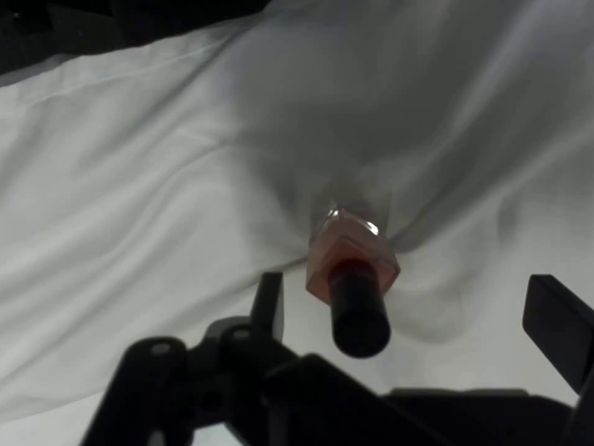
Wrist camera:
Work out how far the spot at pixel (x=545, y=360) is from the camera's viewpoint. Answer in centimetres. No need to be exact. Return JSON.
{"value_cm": 22}

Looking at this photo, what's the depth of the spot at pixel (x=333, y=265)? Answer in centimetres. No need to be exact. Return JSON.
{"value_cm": 17}

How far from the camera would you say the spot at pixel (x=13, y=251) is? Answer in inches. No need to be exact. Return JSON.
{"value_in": 9}

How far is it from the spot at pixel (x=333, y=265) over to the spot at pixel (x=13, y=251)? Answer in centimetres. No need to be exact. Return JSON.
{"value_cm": 16}

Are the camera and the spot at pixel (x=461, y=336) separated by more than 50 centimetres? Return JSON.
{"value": false}

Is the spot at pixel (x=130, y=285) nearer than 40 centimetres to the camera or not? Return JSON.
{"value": true}

